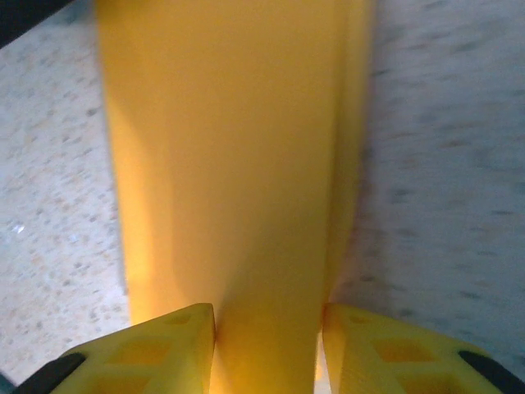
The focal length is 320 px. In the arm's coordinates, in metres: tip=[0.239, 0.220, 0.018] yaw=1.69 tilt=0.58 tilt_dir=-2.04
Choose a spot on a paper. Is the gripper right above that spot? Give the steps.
Paper: at (230, 164)
Going straight down, the gripper lands at: (282, 306)
Offset right in the image: about -0.018 m
Offset up in the image: about 0.043 m
Image right, in the arm's axes = (cos(yaw), sin(yaw)) = (cos(1.69), sin(1.69)) = (-0.119, 0.993)
Image up, in the arm's axes = (-sin(yaw), cos(yaw)) = (-0.993, -0.119)
Move = offset right * image right + offset up * image up = -0.018 * (-0.119, 0.993) + 0.043 * (-0.993, -0.119) = (-0.041, -0.023) m
New position = tip + move = (0.239, 0.220) + (-0.041, -0.023) = (0.198, 0.197) m
Distance to move = sqrt((-0.041)^2 + (-0.023)^2) = 0.047 m
Lined up (within 0.02 m)? 0.047 >= 0.02, so no
